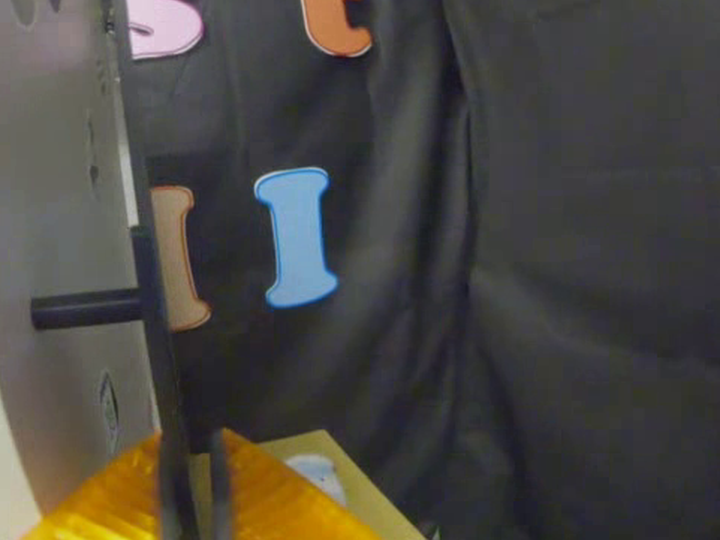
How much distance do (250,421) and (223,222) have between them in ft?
1.644

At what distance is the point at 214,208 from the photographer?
2.932 ft

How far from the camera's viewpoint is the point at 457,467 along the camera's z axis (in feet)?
3.985

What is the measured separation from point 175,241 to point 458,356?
0.741 metres

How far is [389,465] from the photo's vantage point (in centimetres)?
118.2

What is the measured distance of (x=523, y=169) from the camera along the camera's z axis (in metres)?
0.984

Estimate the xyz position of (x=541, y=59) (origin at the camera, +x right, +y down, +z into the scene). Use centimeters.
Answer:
(40.8, -46.3, 87.4)

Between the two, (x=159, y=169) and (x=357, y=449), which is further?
(x=357, y=449)

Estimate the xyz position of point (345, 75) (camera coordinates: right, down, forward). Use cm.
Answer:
(-0.7, -46.1, 96.1)

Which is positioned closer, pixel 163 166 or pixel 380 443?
pixel 163 166

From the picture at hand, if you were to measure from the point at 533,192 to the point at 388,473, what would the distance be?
0.840 metres

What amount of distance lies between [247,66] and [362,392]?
0.834 metres

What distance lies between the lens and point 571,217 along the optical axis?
909 mm

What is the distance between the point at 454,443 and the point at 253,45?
3.879ft

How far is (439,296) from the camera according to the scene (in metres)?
1.128

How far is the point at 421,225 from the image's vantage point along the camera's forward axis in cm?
106.7

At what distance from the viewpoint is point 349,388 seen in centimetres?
107.7

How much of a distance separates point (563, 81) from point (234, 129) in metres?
0.670

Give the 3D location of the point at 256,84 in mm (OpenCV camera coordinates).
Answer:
(-182, -416, 883)

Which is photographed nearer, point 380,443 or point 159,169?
point 159,169

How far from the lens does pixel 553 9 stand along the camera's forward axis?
804mm
